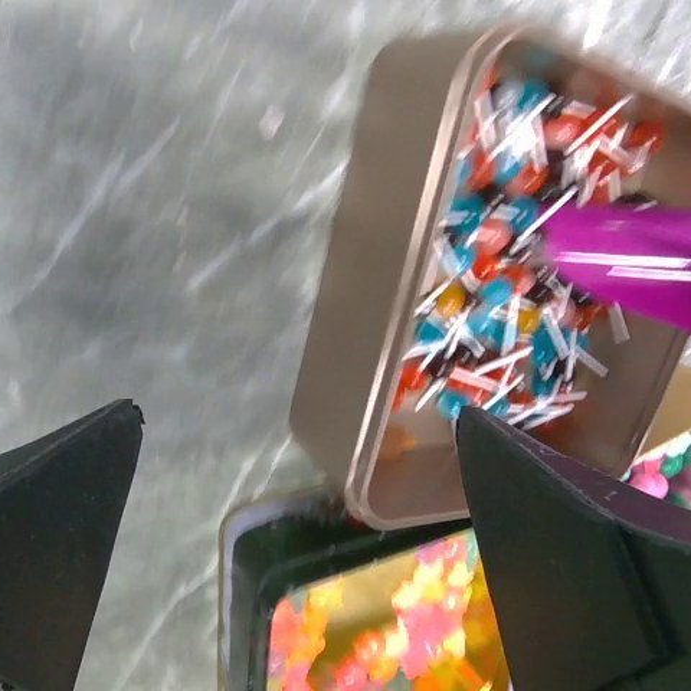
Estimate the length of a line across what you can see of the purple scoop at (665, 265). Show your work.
True size ≈ 4.9 cm
Endpoints: (661, 320), (671, 210)
Size in the image = sqrt((671 - 661)^2 + (320 - 210)^2) = 110 px
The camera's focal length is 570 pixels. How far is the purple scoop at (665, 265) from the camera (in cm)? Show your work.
Depth = focal length * true size / size in the image = 570 * 4.9 / 110 = 25.4 cm
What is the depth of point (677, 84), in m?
0.293
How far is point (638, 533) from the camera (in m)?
0.067
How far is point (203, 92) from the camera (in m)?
0.186
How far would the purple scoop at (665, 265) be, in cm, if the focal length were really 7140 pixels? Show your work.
Depth = focal length * true size / size in the image = 7140 * 4.9 / 110 = 318.1 cm
